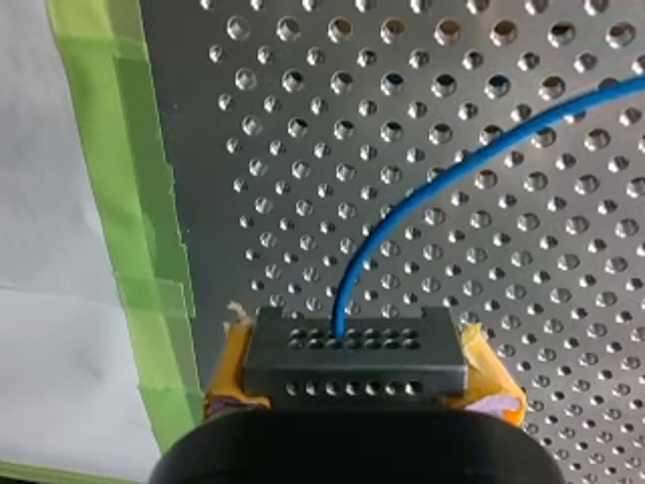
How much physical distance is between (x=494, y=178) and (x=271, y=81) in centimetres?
10.2

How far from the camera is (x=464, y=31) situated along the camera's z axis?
22.3cm

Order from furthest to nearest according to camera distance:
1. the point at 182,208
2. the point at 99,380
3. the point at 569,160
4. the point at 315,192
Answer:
the point at 99,380, the point at 182,208, the point at 315,192, the point at 569,160

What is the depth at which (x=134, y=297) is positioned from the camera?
346 millimetres

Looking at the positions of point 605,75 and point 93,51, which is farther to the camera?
point 93,51

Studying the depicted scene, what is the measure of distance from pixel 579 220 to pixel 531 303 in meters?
0.050

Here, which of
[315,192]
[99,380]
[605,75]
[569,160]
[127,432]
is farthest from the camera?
[127,432]

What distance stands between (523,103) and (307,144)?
90 mm

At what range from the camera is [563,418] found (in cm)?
33.2

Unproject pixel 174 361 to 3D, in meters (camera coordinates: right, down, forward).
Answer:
(-0.090, 0.073, 0.372)

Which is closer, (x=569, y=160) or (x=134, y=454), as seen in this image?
(x=569, y=160)

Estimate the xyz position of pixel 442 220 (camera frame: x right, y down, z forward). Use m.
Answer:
(0.055, -0.010, 0.276)

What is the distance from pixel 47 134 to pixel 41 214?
53 mm

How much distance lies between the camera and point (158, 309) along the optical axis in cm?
34.7

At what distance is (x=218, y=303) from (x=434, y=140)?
153mm

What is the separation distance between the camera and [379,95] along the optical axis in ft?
0.802

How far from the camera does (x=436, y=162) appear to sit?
10.10 inches

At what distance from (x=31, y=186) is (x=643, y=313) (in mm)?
307

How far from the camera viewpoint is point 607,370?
31.0 cm

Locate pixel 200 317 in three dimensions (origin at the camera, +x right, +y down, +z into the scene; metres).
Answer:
(-0.069, 0.043, 0.344)

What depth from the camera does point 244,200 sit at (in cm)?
28.9

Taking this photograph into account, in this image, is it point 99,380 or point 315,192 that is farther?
point 99,380

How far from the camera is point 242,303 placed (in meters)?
0.331
